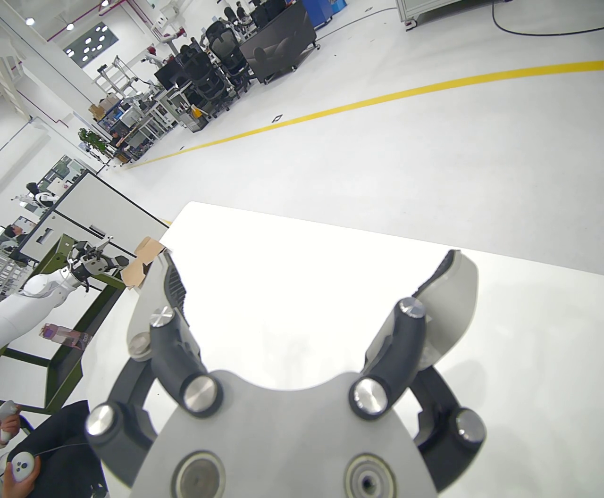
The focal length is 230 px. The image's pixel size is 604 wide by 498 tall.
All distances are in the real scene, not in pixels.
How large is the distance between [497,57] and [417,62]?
0.60 meters

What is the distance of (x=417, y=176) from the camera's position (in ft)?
3.67

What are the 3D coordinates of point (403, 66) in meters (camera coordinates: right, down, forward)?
(0.898, -1.430, 1.813)

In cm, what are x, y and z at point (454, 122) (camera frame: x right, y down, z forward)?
(87.7, -62.7, 119.1)

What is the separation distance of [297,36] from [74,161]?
4692 mm

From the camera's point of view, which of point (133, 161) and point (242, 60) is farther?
point (133, 161)

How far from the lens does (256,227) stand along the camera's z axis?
19.61 inches

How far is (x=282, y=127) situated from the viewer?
224.7 centimetres

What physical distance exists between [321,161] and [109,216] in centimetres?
147.9

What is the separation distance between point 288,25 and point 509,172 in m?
2.96

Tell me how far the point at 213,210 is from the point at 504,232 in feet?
3.35

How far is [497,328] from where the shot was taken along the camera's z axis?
20.2 cm

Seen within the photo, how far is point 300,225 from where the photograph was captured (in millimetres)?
428

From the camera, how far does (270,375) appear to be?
11.84 inches

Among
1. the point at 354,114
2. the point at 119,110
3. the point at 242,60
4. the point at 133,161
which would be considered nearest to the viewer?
the point at 354,114

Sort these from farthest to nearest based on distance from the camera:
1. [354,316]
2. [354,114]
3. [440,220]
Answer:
[354,114]
[440,220]
[354,316]

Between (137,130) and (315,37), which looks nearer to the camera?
(315,37)

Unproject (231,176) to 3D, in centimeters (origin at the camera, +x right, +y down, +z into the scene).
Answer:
(-63.2, -56.5, 215.1)

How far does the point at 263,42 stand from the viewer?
2.61 meters

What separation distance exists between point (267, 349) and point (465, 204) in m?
1.00

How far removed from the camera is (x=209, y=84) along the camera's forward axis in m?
2.95

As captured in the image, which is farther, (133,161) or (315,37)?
(133,161)

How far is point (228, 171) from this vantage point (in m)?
2.26
